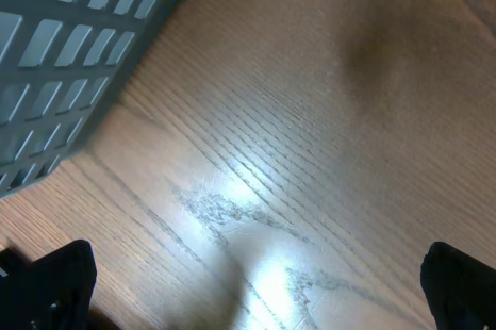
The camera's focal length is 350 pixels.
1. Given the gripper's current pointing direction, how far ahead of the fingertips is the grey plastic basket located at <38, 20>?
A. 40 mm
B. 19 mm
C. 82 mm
C. 82 mm
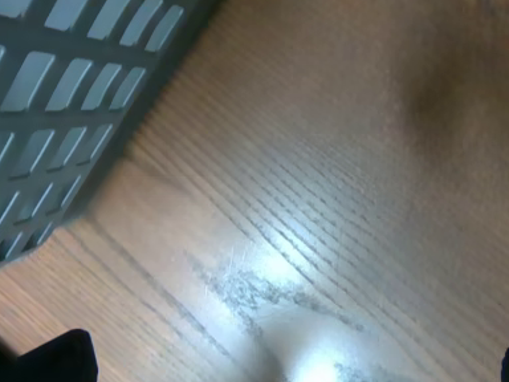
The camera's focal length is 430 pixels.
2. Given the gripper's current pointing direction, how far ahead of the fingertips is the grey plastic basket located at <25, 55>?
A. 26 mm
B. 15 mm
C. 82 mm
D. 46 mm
C. 82 mm
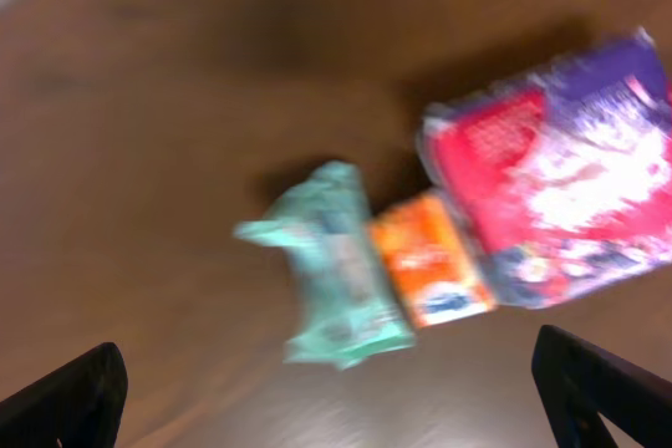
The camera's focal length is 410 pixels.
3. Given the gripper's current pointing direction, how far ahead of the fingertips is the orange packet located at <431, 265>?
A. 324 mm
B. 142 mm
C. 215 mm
B. 142 mm
